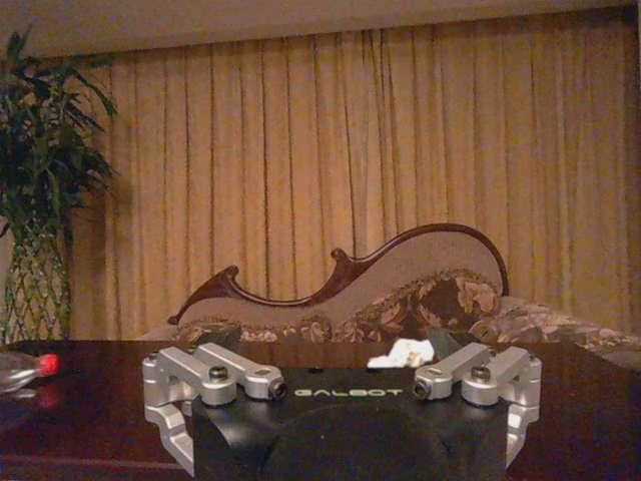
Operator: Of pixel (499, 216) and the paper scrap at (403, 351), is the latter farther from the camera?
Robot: no
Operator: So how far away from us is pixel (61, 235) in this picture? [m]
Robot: about 2.286 m
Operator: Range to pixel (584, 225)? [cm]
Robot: about 234.9 cm
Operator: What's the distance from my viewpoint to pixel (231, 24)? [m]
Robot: about 2.309 m
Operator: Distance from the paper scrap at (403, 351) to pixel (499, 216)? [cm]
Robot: about 205.8 cm
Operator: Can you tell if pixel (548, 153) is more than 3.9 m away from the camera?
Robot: no
